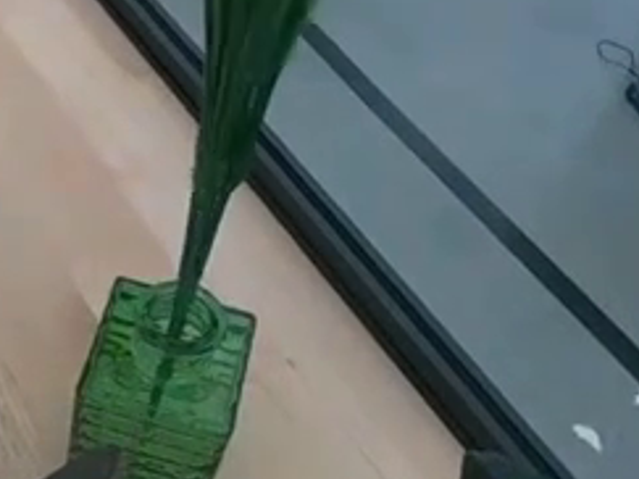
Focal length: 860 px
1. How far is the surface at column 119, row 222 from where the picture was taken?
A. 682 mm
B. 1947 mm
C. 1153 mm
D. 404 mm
D
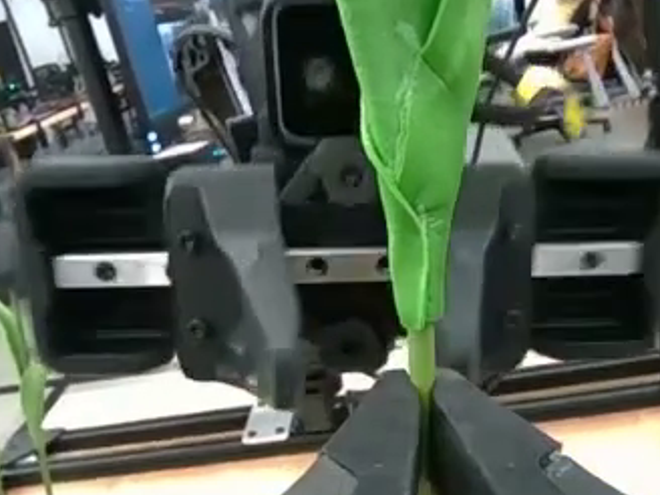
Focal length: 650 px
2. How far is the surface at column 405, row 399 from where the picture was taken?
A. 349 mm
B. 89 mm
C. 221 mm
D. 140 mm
B
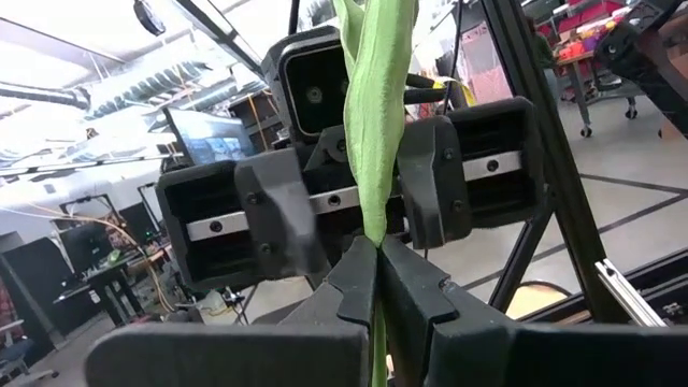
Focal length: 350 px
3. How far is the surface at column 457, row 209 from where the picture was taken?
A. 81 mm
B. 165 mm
B
